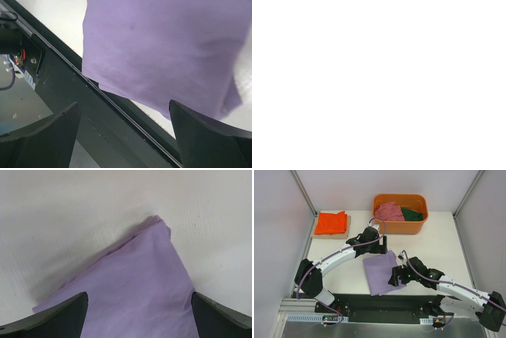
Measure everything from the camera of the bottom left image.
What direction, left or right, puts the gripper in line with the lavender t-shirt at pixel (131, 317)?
left

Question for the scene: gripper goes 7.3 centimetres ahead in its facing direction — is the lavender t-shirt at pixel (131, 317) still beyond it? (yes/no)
no

